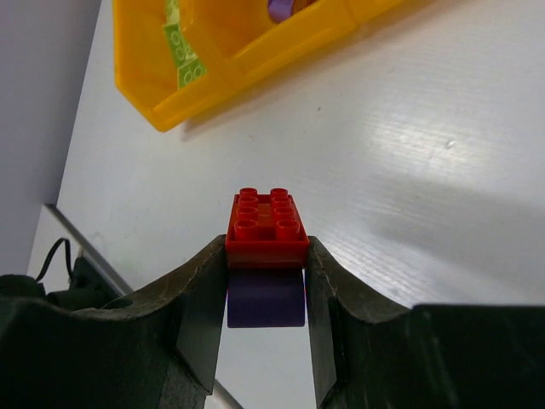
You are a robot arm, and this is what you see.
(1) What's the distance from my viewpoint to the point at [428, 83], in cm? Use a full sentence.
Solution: The z-distance from the camera to the point at [428, 83] is 22.9 cm.
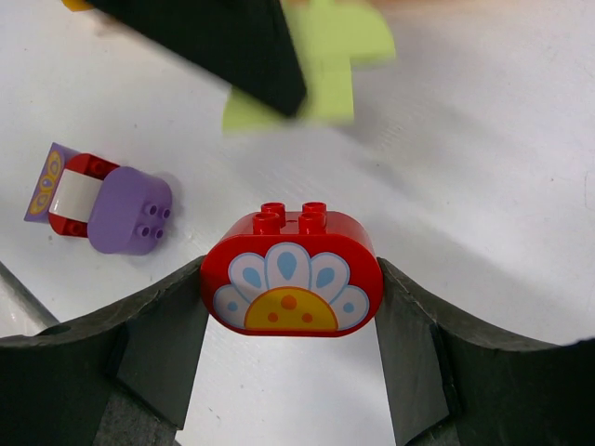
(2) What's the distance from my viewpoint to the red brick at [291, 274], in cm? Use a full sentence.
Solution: The z-distance from the camera to the red brick at [291, 274] is 12.4 cm.
